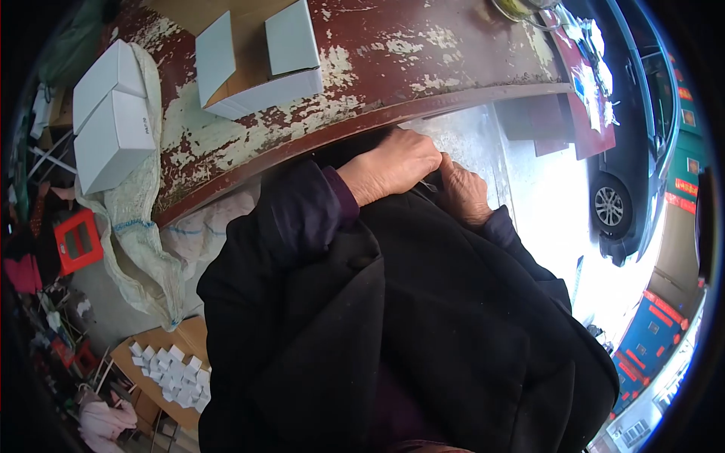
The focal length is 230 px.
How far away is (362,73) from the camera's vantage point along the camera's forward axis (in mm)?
235

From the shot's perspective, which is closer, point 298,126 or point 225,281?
point 225,281

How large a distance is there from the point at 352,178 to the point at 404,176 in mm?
59

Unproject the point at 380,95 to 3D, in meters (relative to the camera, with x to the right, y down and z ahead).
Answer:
(0.028, -0.155, 0.246)

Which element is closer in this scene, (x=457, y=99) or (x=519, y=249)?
(x=457, y=99)

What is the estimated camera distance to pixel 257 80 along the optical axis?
0.696 feet

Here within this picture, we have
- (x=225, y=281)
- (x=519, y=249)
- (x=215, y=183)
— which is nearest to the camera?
(x=225, y=281)

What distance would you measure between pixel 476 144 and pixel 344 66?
3.201 ft

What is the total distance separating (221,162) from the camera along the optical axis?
242 millimetres

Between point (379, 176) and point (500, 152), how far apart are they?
3.742 ft

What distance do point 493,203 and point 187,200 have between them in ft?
4.06

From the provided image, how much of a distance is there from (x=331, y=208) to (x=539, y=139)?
4.552 feet

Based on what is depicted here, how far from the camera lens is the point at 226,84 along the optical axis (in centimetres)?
21.0

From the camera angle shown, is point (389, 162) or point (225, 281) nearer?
point (225, 281)

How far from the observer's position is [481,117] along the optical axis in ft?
3.13

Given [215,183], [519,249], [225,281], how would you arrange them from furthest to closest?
[519,249] → [215,183] → [225,281]

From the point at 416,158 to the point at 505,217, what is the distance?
16.2cm

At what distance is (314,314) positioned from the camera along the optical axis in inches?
5.80

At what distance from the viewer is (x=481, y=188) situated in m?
0.31

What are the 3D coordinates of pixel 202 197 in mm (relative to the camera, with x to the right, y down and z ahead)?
(-188, -34, 236)

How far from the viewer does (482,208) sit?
0.29 m

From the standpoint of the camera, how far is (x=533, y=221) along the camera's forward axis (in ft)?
4.00

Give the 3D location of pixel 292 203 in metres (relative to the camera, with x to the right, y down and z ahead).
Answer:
(-0.061, -0.021, 0.213)
